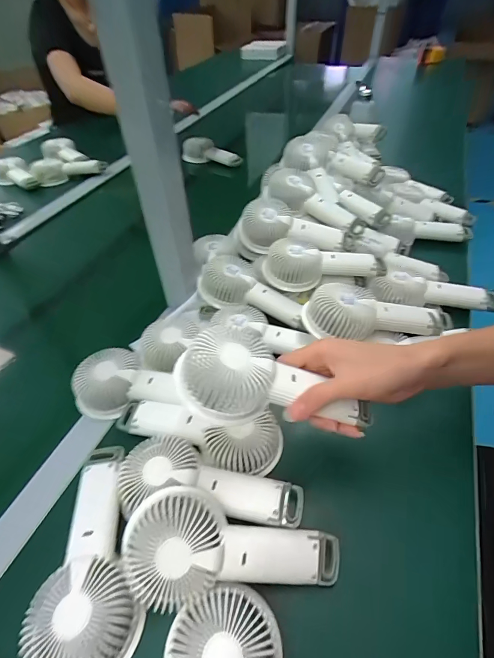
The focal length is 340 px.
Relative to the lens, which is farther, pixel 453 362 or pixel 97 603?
pixel 453 362

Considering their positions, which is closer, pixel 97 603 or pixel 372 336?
pixel 97 603

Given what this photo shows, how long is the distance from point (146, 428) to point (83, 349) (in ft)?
2.047

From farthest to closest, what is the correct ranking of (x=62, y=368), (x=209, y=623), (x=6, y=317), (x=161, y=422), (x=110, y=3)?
1. (x=62, y=368)
2. (x=6, y=317)
3. (x=161, y=422)
4. (x=110, y=3)
5. (x=209, y=623)

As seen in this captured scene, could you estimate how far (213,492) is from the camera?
0.330 m

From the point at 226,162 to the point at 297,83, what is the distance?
1004 millimetres

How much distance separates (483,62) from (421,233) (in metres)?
2.042

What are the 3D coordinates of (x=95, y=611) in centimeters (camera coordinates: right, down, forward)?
(-11.7, 21.8, 26.5)

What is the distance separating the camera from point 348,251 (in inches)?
21.23

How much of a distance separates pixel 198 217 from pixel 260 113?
4.318 feet

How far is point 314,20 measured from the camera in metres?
2.111

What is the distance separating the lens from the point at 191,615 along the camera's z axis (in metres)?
0.262

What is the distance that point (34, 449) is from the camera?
2.913 feet

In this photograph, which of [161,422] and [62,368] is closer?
[161,422]

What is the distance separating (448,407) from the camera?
1.442 feet

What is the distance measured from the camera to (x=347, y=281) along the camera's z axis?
0.537 m

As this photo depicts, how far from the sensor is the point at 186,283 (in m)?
0.526

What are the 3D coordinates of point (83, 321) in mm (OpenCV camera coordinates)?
(-424, -20, 891)

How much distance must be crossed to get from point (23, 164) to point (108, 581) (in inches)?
37.29

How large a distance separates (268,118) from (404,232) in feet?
5.581

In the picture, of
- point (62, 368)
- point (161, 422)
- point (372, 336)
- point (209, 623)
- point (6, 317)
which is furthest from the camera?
point (62, 368)

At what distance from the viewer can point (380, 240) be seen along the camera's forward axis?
23.37 inches

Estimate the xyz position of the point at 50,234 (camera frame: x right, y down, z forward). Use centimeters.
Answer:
(-43.3, -20.8, 75.4)
